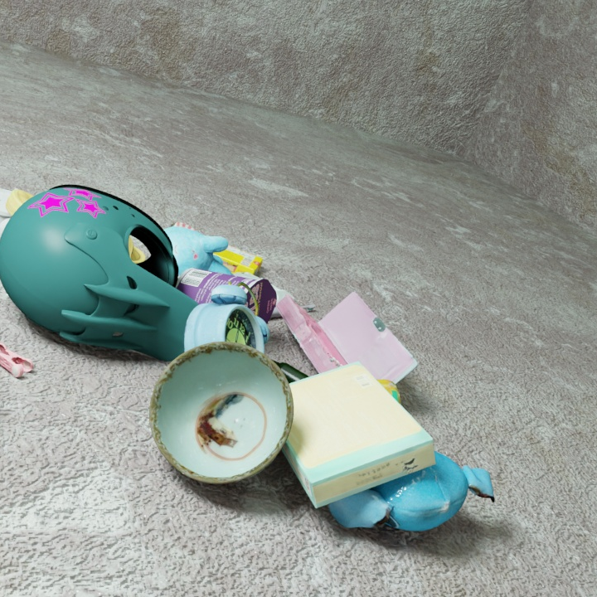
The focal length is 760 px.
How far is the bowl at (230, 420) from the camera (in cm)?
86.6
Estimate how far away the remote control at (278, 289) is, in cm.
133.8
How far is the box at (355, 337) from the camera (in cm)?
116.3
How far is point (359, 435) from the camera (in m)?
0.864
